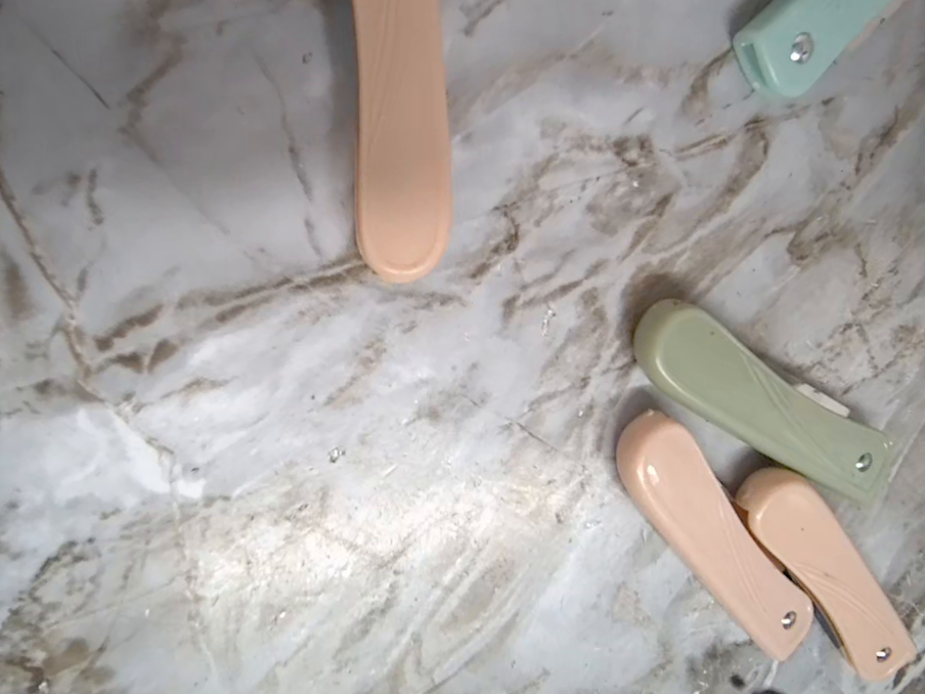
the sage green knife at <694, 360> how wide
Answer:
roughly 20 millimetres
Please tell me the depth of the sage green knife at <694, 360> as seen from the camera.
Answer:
roughly 183 millimetres
